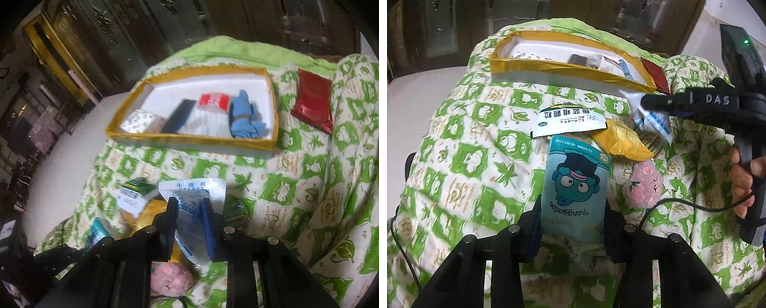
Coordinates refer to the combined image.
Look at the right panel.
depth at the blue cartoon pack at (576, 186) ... 4 inches
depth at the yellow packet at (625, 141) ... 6 inches
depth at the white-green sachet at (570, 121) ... 7 inches
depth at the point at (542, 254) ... 4 inches
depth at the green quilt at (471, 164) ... 5 inches
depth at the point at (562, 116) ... 7 inches
